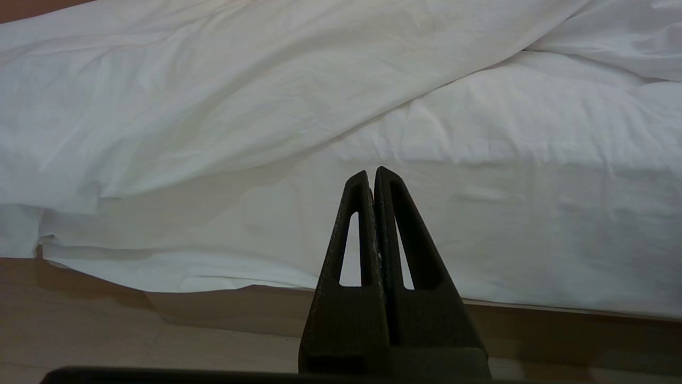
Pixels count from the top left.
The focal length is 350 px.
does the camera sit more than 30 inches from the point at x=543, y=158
Nope
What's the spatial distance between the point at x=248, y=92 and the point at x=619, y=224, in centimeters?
44.0 centimeters
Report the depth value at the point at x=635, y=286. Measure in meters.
0.433 meters
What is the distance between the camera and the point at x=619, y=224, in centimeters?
39.2 centimeters
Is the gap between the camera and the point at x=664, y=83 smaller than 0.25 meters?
Nope
